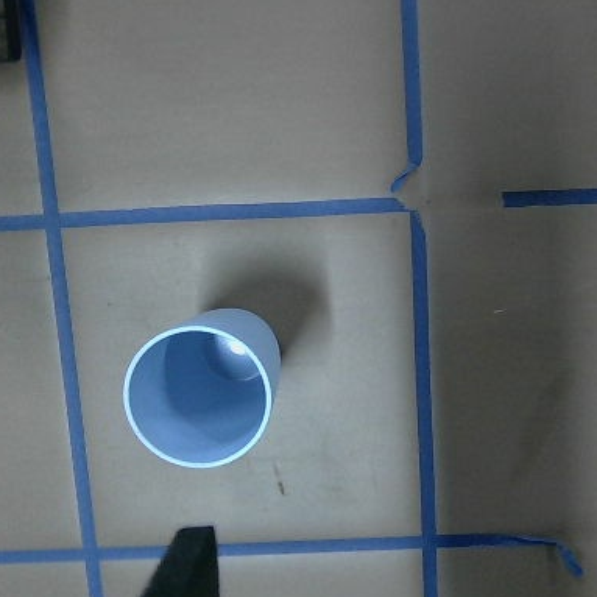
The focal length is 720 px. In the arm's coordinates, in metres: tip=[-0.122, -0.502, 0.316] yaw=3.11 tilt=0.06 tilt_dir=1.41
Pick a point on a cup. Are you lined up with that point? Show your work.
Cup: pixel (200, 387)
Spot straight below the gripper: (408, 277)
Gap right in the image ≈ -0.137 m
Gap up in the image ≈ -0.067 m
Image right, in the arm's axes = (cos(yaw), sin(yaw)) = (cos(3.11), sin(3.11)) = (-1.000, 0.032)
Image up, in the arm's axes = (-sin(yaw), cos(yaw)) = (-0.032, -1.000)
Move = gap right × image right + gap up × image up = -0.137 × (-1.000, 0.032) + (-0.067) × (-0.032, -1.000) = (0.139, 0.063) m
New position = tip + move = (-0.122, -0.502) + (0.139, 0.063) = (0.017, -0.439) m
Distance to move = √(0.139² + 0.063²) = 0.153 m
Lined up (within 0.02 m)? 0.153 ≥ 0.02, so no
